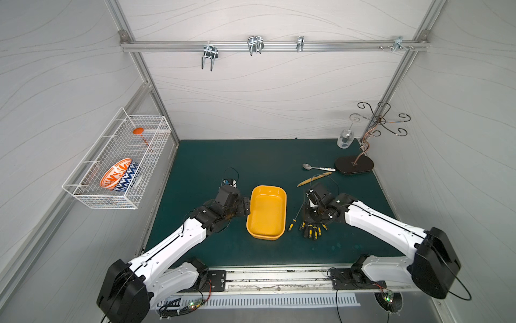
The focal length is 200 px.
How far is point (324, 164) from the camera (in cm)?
111.6
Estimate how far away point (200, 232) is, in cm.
53.4
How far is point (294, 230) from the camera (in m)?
0.881
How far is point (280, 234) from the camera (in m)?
0.806
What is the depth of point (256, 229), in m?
0.885
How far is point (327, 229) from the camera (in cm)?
87.1
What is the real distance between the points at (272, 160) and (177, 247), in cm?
72.5
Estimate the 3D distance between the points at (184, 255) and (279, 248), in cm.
44.8
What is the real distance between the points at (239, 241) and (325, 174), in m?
0.556
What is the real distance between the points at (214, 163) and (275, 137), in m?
0.418
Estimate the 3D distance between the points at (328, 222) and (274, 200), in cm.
32.6
